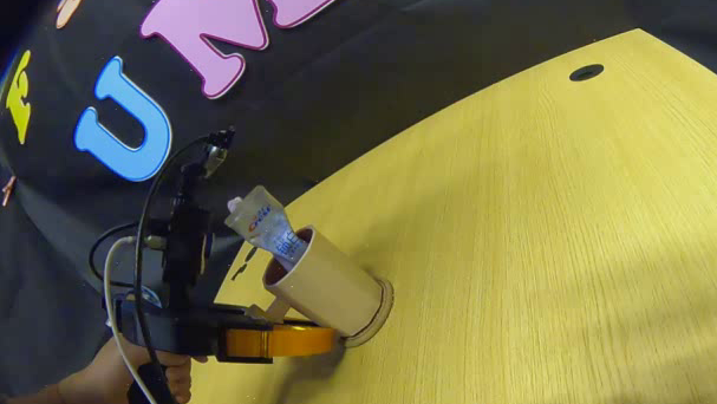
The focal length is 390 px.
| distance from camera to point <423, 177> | 54.3 cm |
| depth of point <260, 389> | 47.0 cm |
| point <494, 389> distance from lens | 22.1 cm |
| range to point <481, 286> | 30.5 cm |
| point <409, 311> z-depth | 35.2 cm |
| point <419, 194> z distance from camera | 51.3 cm |
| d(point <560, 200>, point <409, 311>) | 18.9 cm |
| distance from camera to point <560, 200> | 31.0 cm |
